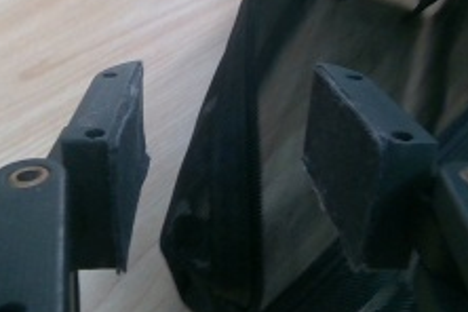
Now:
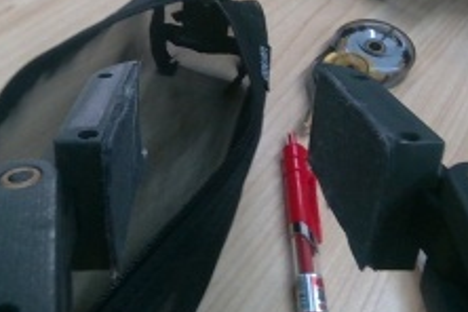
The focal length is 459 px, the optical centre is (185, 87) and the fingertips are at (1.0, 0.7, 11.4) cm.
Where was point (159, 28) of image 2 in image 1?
out of view
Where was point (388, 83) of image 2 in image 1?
out of view
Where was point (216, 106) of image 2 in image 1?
[395, 32]
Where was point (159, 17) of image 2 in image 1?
out of view
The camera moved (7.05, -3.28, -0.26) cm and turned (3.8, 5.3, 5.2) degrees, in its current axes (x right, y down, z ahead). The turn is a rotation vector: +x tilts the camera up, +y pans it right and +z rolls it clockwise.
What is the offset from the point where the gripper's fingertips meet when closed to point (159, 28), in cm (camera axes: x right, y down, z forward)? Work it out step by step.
Same point in image 1: out of view, so can't triangulate
Depth by eye ≈ 25.4 cm
Right of the camera = (x − centre x) × depth / focal length = (159 − 185) × 25.4 / 459 = -1.4 cm
Down from the camera = (y − centre y) × depth / focal length = (28 − 87) × 25.4 / 459 = -3.3 cm
From the fingertips = (right, down, depth) − fingertips = (-1.4, -3.3, 25.4) − (1.0, 0.7, 11.4) = (-2.4, -4.0, 14.0) cm
Between the fingers? no
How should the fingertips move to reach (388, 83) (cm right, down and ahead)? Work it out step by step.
Same point in image 1: out of view, so can't triangulate
Depth by eye ≈ 26.7 cm
Right of the camera = (x − centre x) × depth / focal length = (388 − 185) × 26.7 / 459 = 11.8 cm
Down from the camera = (y − centre y) × depth / focal length = (83 − 87) × 26.7 / 459 = -0.2 cm
From the fingertips = (right, down, depth) − fingertips = (11.8, -0.2, 26.7) − (1.0, 0.7, 11.4) = (10.8, -0.9, 15.3) cm
Between the fingers? no
